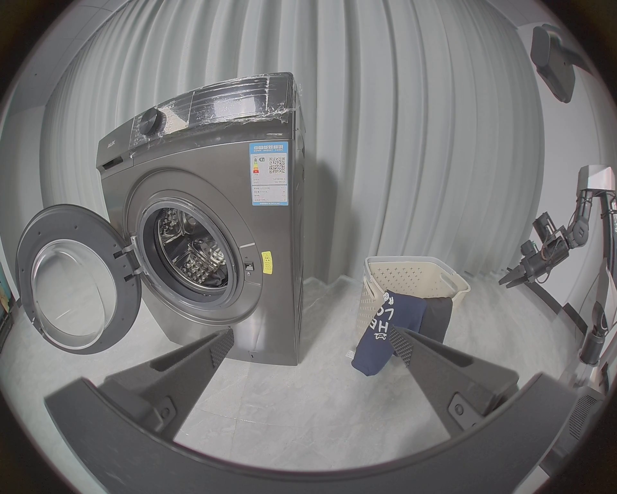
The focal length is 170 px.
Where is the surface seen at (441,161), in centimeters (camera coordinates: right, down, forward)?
(73.5, -47.0, 70.6)

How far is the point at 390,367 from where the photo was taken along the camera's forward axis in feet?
1.765

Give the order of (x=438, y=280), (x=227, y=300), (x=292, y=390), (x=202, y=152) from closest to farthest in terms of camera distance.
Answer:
(x=202, y=152)
(x=227, y=300)
(x=292, y=390)
(x=438, y=280)

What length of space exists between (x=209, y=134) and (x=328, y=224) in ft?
2.299

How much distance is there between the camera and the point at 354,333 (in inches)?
27.73

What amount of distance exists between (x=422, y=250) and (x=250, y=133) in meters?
1.089

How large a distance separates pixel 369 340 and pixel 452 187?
3.320ft

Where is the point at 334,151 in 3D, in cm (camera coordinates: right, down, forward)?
(12.0, -44.7, 71.3)

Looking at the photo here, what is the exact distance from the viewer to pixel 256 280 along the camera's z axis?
37.6 centimetres

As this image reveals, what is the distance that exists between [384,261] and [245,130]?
0.648 metres

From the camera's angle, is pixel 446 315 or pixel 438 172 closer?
pixel 446 315

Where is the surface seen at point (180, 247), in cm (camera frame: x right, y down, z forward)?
(-53.9, 0.4, 59.5)

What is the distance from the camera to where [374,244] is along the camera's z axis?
2.971 ft

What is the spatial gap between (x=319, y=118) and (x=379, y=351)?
39.71 inches

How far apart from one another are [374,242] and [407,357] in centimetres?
88.7

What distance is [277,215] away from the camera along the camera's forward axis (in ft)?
0.991

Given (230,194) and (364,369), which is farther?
(364,369)

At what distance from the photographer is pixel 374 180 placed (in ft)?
2.568

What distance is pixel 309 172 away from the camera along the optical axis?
0.788 m

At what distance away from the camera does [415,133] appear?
648mm

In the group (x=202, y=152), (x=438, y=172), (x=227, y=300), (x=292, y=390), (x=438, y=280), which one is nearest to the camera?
(x=202, y=152)

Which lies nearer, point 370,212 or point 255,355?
point 255,355

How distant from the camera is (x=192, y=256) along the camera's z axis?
0.675 meters
